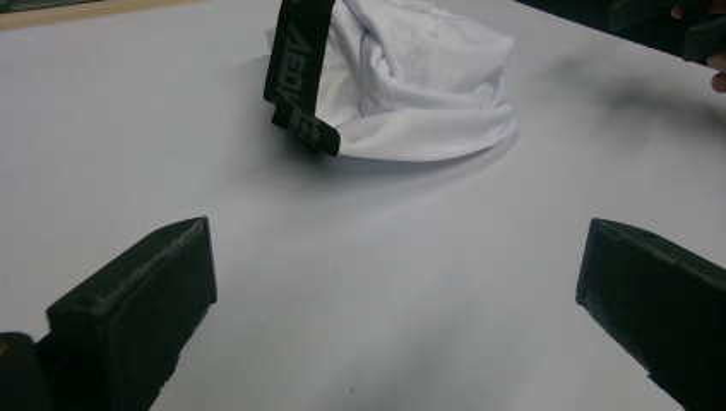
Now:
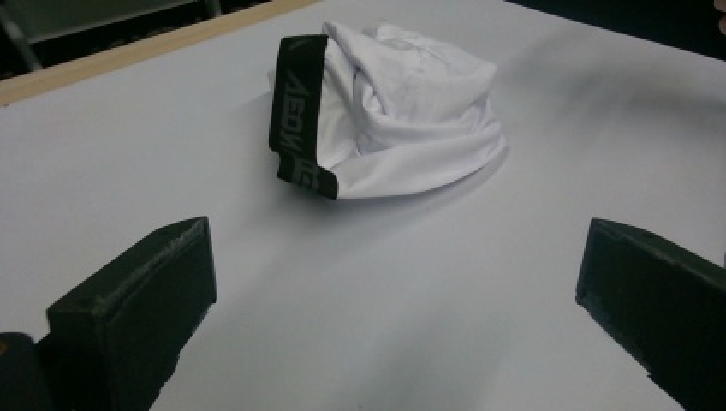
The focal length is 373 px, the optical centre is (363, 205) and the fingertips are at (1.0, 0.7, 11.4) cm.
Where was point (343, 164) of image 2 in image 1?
[345, 125]
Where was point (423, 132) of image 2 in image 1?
[434, 100]
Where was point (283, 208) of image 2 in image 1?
[278, 167]
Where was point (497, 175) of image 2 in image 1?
[506, 157]
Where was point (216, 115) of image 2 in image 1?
[207, 70]
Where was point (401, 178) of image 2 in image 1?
[407, 144]
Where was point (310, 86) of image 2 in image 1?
[313, 43]
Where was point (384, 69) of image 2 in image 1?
[395, 30]
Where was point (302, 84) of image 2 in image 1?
[304, 41]
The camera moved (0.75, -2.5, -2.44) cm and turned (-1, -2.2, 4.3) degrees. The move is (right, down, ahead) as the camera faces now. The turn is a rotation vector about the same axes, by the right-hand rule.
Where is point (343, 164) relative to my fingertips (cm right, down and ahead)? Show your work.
Same point in image 1: (345, 125)
Lens distortion: small
With the camera's turn undone = (345, 125) rotated by (1, 2.2, -4.3) degrees = (353, 119)
Parallax in y = 119 − 164 = -45 px
Pixels from centre = 119 − 205 = -86 px
Depth = (focal length × move down − pixels from centre × move ahead) ÷ parallax = (373 × (-2.5) − (-86) × (-2.44)) ÷ (-45) = (-932.5 − 209.84) ÷ (-45) = -1142.34 ÷ (-45) = 25.4 cm
Right of the camera = (x − centre x) × depth ÷ focal length = (343 − 363) × 25.4 ÷ 373 = -1.4 cm
Down from the camera = (y − centre y) × depth ÷ focal length = (164 − 205) × 25.4 ÷ 373 = -2.8 cm
From the fingertips = (right, down, depth) − fingertips = (-1.4, -2.8, 25.4) − (1.0, 0.7, 11.4) = (-2.4, -3.5, 14.0) cm
If I closed now, would that point be between the fingertips? no
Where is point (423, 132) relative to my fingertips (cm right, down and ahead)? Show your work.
Same point in image 1: (434, 100)
Lens distortion: small
With the camera's turn undone = (434, 100) rotated by (1, 2.2, -4.3) degrees = (441, 86)
Parallax in y = 86 − 132 = -46 px
Pixels from centre = 86 − 205 = -119 px
Depth = (focal length × move down − pixels from centre × move ahead) ÷ parallax = (373 × (-2.5) − (-119) × (-2.44)) ÷ (-46) = (-932.5 − 290.36) ÷ (-46) = -1222.86 ÷ (-46) = 26.6 cm
Right of the camera = (x − centre x) × depth ÷ focal length = (423 − 363) × 26.6 ÷ 373 = 4.3 cm
Down from the camera = (y − centre y) × depth ÷ focal length = (132 − 205) × 26.6 ÷ 373 = -5.2 cm
From the fingertips = (right, down, depth) − fingertips = (4.3, -5.2, 26.6) − (1.0, 0.7, 11.4) = (3.3, -5.9, 15.2) cm
If I closed now, would that point be between the fingertips? no
